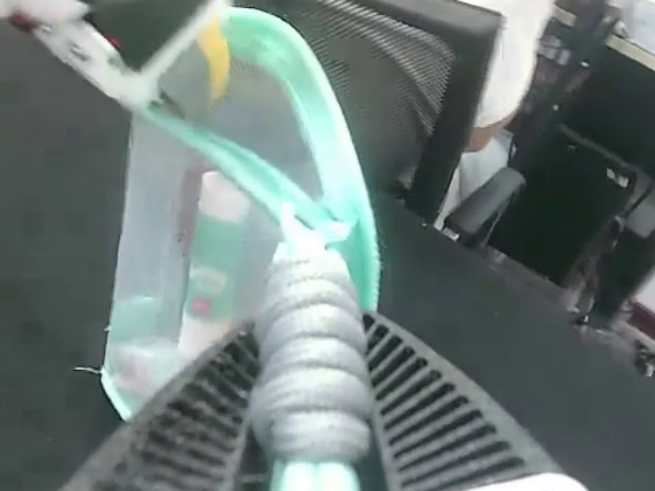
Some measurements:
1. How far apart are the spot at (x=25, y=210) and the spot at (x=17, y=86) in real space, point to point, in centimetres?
16.3
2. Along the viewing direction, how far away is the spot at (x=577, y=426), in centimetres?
40.5
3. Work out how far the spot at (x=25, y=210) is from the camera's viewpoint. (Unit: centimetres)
41.6
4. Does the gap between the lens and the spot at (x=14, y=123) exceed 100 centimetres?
No.
